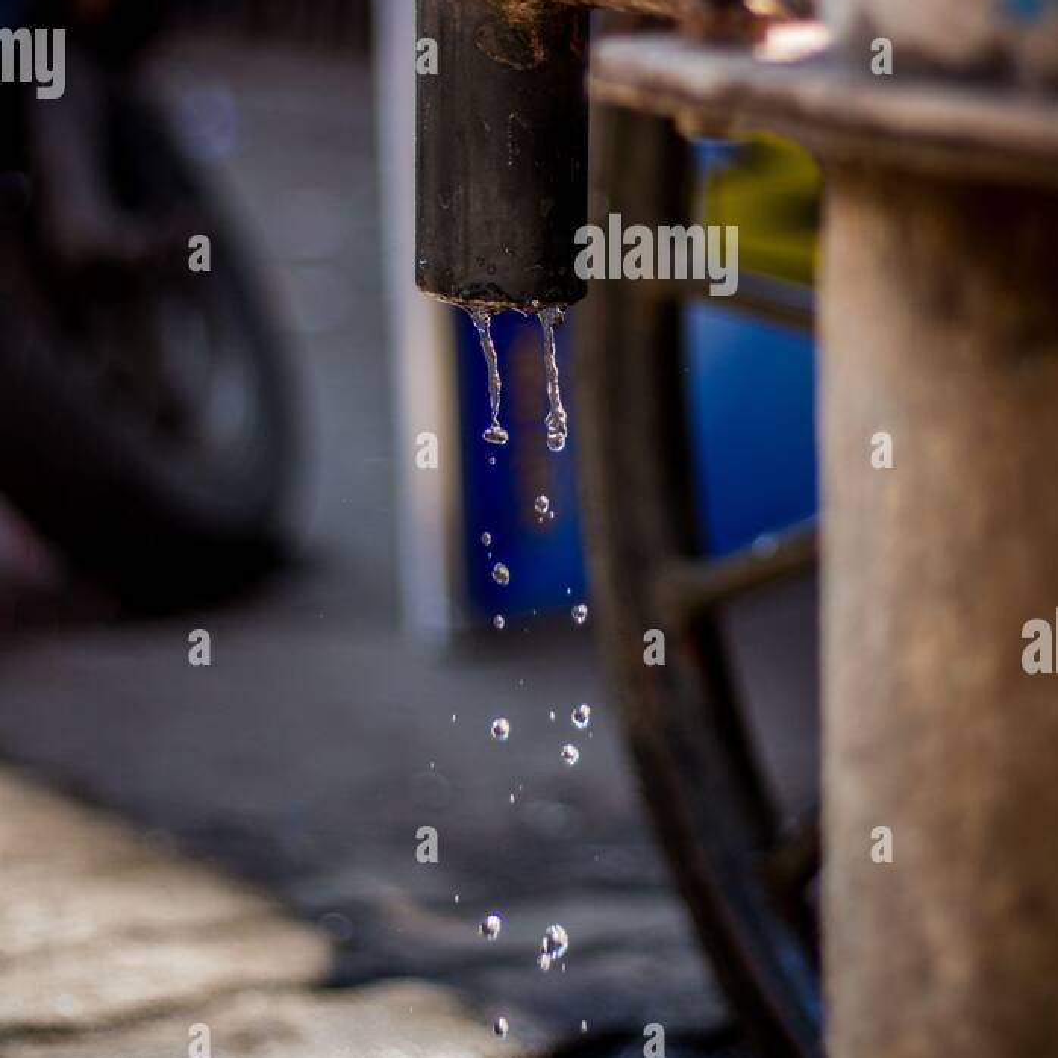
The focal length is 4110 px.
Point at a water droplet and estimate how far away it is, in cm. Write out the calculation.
Position in the image: (552, 378)
Edge pixels: (549, 305), (560, 449)
Apparent size = √((560 − 549)² + (449 − 305)²) = 144 px
Real size ≈ 4.7 cm
Distance from the camera = focal length × real size / apparent size = 4110 × 4.7 / 144 = 134.1 cm
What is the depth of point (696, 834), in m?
1.422
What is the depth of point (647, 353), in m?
1.447
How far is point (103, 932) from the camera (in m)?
1.635
